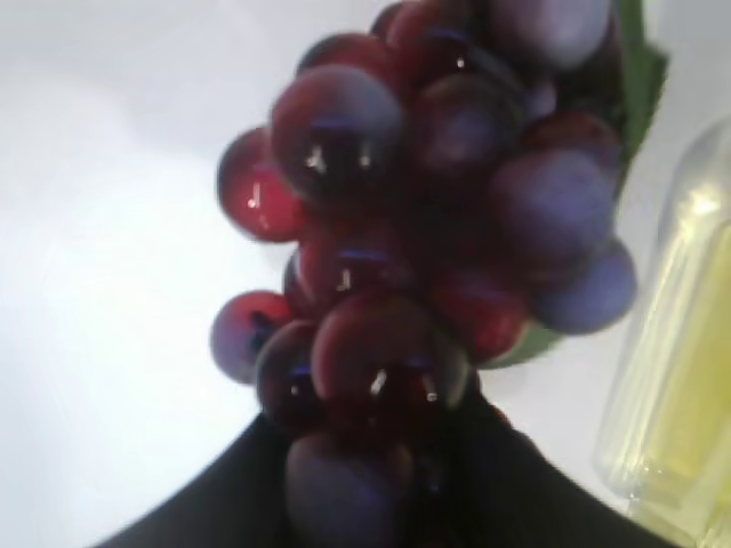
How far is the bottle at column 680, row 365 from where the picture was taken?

Around 203 millimetres

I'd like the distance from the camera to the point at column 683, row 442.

Around 216 millimetres

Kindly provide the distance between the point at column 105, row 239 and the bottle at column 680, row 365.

Around 208 millimetres

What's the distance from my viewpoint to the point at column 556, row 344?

Around 203 millimetres

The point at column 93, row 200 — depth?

Around 191 millimetres

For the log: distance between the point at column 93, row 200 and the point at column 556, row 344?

Around 169 millimetres

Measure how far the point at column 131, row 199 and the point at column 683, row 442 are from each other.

Around 220 millimetres

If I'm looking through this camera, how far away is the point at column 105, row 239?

Around 197 millimetres

